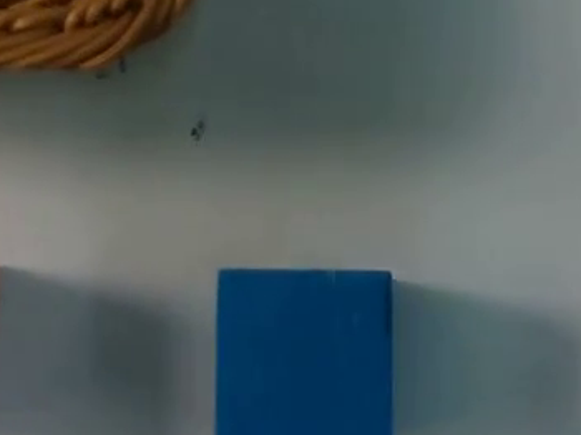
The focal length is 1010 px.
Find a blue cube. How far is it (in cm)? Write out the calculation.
Location: (306, 357)
Endpoints: (217, 359), (393, 361)
Apparent size = √((393 - 217)² + (361 - 359)²) = 176 px
True size ≈ 4.9 cm
Distance from the camera = focal length · true size / apparent size = 1010 · 4.9 / 176 = 28.1 cm
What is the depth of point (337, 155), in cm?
33.1
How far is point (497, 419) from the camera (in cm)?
32.3
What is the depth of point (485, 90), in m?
0.33
